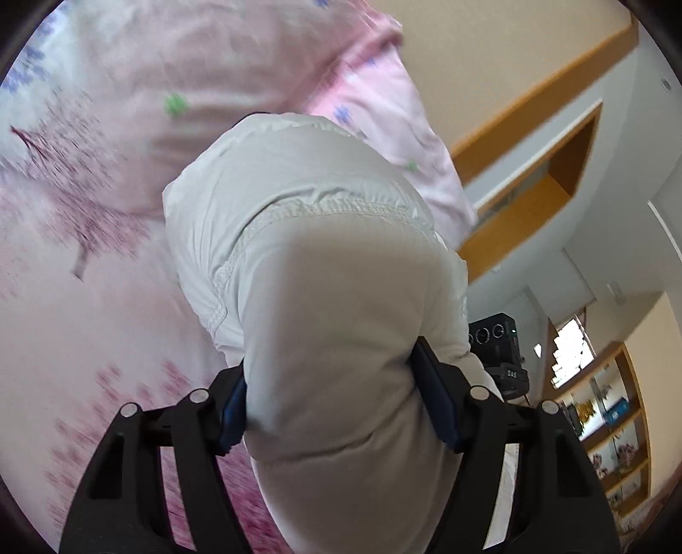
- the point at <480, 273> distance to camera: 1.607 m
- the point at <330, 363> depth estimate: 0.082 m
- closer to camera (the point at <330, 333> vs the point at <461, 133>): The point at <330, 333>
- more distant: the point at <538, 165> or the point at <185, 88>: The point at <538, 165>
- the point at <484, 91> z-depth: 0.408 m
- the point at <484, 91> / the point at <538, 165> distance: 0.561 m
